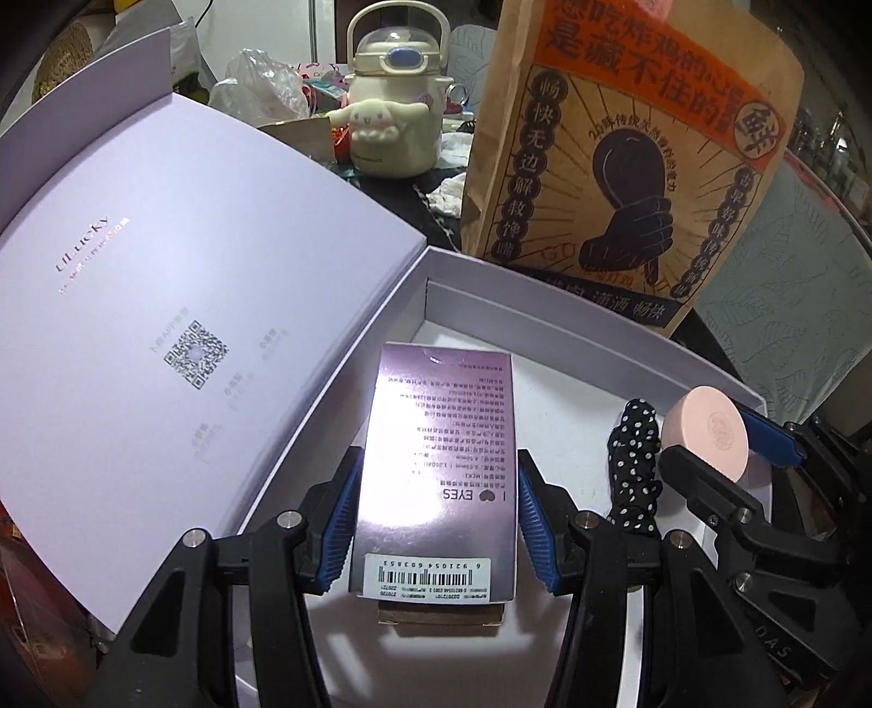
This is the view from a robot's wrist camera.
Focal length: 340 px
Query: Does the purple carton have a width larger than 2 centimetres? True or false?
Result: true
